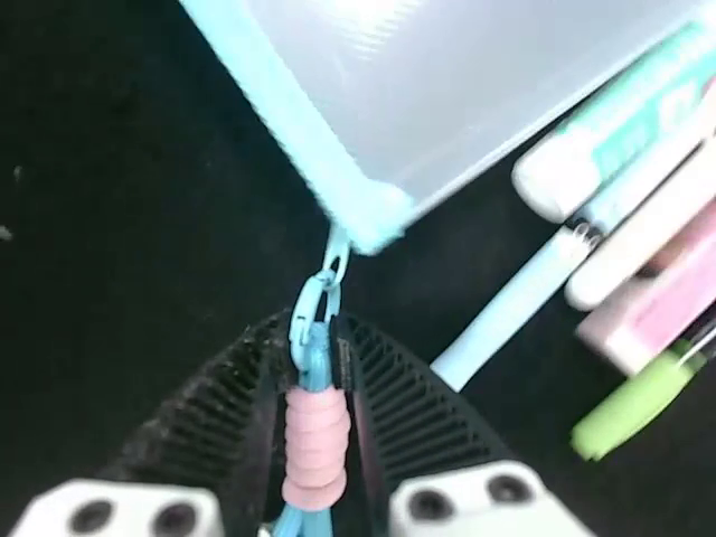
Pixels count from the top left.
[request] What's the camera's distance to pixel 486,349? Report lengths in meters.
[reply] Around 0.148 m.
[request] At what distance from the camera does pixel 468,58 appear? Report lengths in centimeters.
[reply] Around 14.1 cm.
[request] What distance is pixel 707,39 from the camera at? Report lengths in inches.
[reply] Around 5.5 in.
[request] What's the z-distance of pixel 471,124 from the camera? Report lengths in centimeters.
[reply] Around 14.5 cm.
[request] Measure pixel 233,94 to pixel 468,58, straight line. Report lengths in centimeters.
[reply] Around 6.5 cm.
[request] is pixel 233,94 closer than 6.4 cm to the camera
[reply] No.
